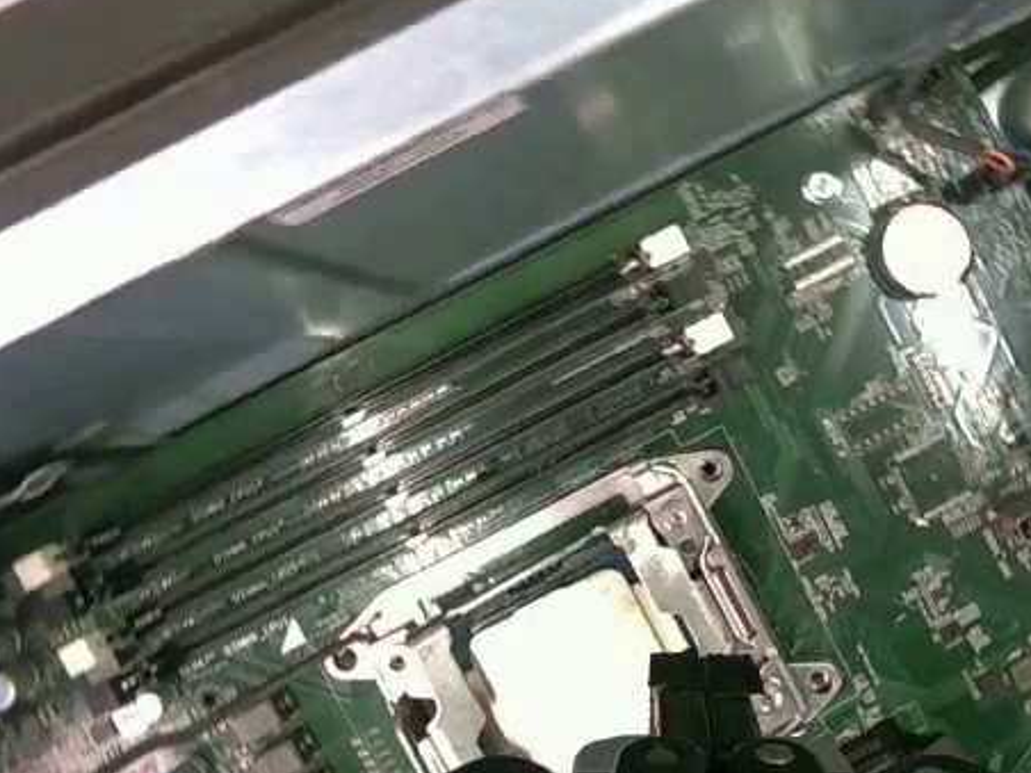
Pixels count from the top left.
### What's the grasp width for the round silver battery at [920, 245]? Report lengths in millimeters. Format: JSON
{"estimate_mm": 24}

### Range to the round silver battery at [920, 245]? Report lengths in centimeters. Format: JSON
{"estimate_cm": 20.6}

